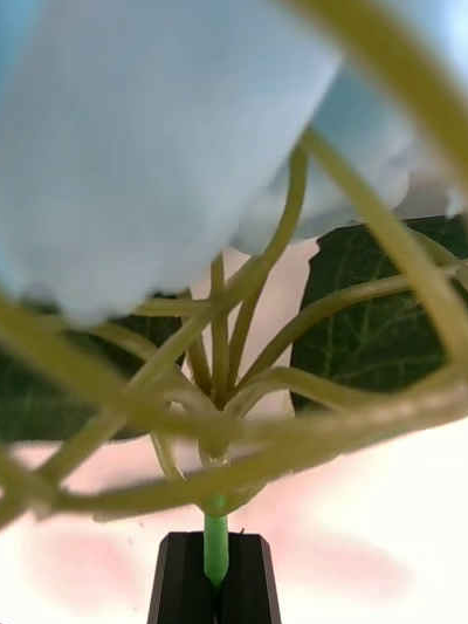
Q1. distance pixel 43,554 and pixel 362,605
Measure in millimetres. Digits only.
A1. 93

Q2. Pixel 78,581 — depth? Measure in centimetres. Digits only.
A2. 13.0

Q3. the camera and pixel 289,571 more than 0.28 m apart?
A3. Nope.

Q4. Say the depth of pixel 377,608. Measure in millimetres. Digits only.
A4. 133

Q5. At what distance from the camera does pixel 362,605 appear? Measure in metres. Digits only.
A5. 0.133

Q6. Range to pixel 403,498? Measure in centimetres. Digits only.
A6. 12.0

